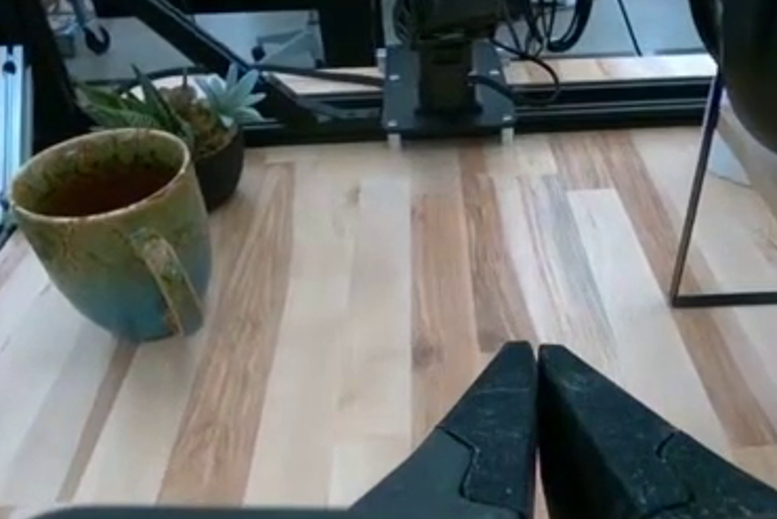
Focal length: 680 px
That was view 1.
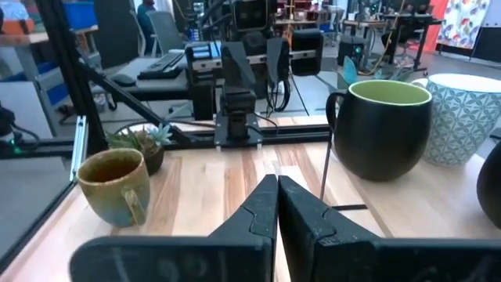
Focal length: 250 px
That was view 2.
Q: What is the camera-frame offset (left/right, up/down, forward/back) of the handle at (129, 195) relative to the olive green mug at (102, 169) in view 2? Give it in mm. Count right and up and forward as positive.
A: 86, -33, -71
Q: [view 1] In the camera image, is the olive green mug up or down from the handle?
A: up
